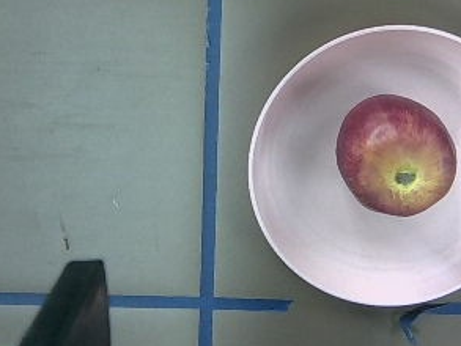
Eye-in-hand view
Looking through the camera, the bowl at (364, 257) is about 52 cm away.
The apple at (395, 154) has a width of 7 cm.
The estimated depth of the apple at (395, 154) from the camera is 44 cm.
